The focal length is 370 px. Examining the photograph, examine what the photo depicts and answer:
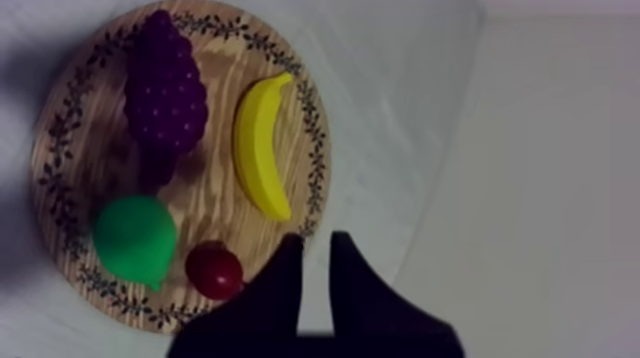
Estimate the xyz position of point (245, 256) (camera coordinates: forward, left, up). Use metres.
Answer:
(0.356, 0.084, -0.076)

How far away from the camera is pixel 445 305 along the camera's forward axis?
1.768 ft

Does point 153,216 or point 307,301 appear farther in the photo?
point 307,301

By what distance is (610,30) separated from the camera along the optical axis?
1.849 ft

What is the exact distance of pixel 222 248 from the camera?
1.020 ft

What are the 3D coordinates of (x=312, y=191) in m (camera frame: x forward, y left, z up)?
(0.407, 0.019, -0.013)

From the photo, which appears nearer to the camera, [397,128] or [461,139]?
[397,128]

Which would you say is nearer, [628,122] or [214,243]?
[214,243]

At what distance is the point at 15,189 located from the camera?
197 millimetres

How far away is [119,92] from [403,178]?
423 millimetres

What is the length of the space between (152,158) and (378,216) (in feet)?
1.119

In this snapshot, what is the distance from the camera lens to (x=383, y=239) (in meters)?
0.546

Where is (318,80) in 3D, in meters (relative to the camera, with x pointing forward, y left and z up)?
(0.409, 0.013, 0.113)

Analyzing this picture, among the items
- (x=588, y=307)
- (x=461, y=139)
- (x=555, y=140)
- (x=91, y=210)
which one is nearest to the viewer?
(x=91, y=210)

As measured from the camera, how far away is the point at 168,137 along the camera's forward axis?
0.242 metres

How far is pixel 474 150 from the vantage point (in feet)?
2.085

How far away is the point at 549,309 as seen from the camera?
0.449 m

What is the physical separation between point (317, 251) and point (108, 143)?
0.894 feet

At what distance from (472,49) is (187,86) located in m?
0.651

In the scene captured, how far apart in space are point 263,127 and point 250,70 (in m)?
0.061

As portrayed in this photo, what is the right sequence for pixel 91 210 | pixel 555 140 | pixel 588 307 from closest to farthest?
pixel 91 210 < pixel 588 307 < pixel 555 140

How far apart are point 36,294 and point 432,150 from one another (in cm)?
59.4

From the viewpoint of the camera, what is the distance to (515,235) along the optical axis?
0.530 m
